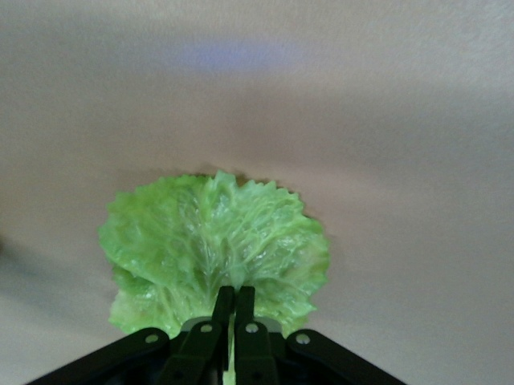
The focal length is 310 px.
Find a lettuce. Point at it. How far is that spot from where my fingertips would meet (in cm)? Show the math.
Where the fingertips would meet: pixel (238, 306), depth ≈ 16.4 cm
Lettuce: pixel (186, 236), depth ≈ 14.9 cm
Forward = object depth − fingertip depth = 14.9 − 16.4 = -1.5 cm
Right of the fingertips ≈ -2.4 cm
Down from the fingertips ≈ -3.9 cm
Total distance = √(forward² + right² + down²) = √((-1.5)² + (-2.4)² + (-3.9)²) = 4.8 cm
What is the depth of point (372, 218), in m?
0.149
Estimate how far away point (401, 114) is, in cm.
12.7
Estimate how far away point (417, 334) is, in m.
0.181
